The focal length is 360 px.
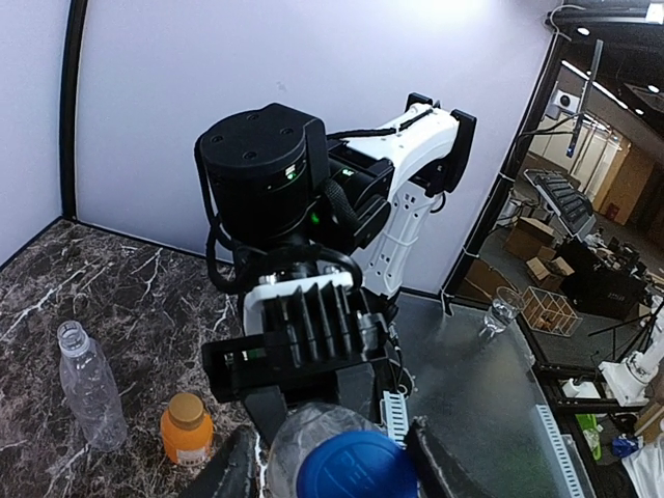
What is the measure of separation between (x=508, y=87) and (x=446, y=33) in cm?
17.3

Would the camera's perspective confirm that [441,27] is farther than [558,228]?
No

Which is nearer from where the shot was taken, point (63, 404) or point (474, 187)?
point (63, 404)

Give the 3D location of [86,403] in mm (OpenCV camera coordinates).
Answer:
(-248, 160, 292)

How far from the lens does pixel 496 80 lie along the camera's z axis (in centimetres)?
61.2

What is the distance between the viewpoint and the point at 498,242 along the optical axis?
346.6 centimetres

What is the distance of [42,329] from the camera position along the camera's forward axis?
1.520 ft

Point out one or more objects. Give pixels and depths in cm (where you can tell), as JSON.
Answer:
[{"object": "open clear bottle", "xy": [88, 384]}, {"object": "cap", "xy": [356, 468], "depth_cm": 7.5}]

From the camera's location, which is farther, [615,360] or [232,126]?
[615,360]

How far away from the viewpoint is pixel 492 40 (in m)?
0.572

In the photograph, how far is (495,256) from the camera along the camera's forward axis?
3.132 meters

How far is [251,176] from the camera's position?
0.555 ft

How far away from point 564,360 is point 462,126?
255.5 cm

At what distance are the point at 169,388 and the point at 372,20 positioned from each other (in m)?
0.724

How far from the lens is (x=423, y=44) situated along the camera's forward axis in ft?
1.932

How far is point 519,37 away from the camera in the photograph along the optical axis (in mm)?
560

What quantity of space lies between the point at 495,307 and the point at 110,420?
83.6cm

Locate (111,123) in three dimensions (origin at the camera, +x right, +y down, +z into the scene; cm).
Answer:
(-48.5, -28.9, 68.2)
